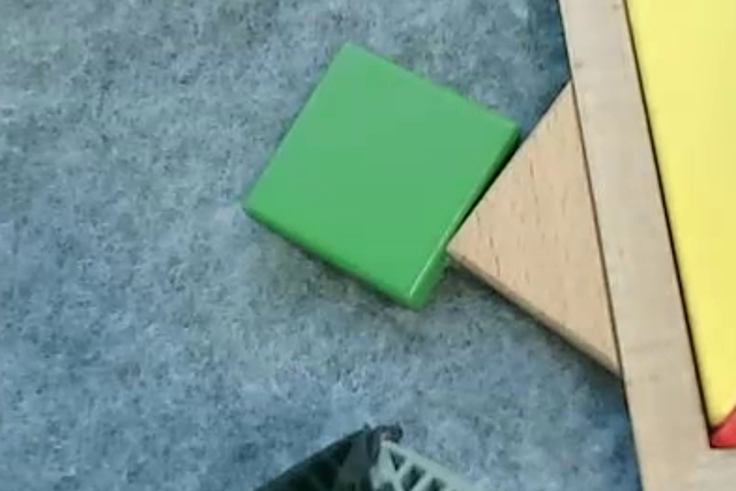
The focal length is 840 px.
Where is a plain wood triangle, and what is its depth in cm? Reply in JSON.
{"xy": [530, 235], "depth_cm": 13.8}
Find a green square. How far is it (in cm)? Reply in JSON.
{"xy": [384, 160], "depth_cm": 14.5}
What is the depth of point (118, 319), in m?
0.166
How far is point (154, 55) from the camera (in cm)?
17.5
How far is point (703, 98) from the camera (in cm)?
13.3
